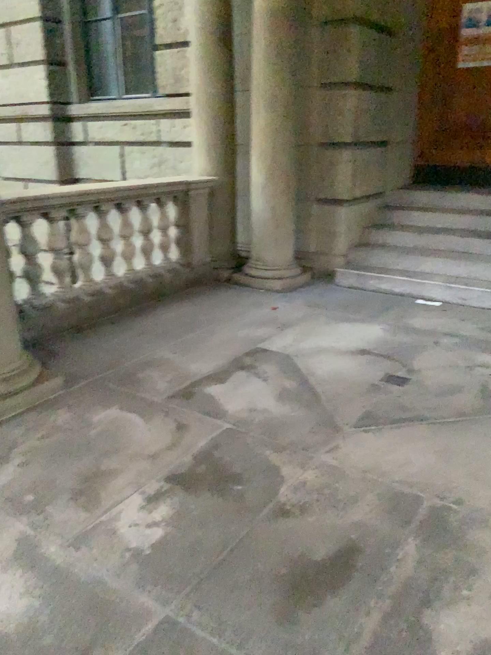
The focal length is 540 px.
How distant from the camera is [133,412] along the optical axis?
2.86 meters

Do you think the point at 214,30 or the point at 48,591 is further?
the point at 214,30

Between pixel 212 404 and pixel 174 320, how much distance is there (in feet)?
4.64

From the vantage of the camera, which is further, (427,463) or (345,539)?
(427,463)

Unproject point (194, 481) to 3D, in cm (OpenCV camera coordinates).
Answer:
(-21, 68, 229)

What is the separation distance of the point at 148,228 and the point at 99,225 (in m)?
0.55

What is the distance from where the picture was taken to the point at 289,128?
4809 mm

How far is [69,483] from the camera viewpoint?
228cm

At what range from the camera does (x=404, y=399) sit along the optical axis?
3.00 meters

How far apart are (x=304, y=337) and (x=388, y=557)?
215cm

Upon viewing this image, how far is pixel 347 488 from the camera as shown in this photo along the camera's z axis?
223 centimetres

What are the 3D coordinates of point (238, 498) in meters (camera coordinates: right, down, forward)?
(-0.03, 0.72, 2.17)

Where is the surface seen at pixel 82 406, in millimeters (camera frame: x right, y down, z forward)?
(-873, 464, 2914)

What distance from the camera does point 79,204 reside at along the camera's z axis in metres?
4.03

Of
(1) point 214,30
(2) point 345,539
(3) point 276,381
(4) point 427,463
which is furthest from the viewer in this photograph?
(1) point 214,30

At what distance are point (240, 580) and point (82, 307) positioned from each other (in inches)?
113

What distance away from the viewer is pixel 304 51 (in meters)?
4.72

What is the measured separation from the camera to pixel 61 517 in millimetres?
2078

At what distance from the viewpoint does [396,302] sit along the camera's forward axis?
15.2 ft

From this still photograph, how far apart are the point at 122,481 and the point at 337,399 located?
4.20 feet

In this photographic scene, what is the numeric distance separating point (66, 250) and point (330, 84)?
9.31 ft

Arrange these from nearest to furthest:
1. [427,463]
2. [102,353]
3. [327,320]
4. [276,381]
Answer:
[427,463]
[276,381]
[102,353]
[327,320]

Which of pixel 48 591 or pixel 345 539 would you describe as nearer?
pixel 48 591
